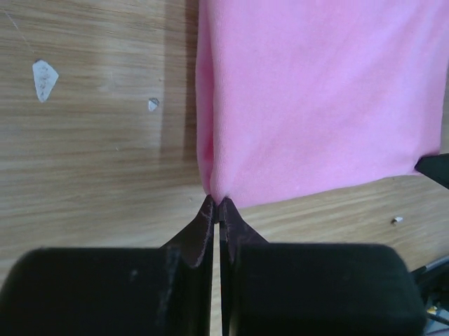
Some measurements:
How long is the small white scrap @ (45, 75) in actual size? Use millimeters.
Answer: 13 millimetres
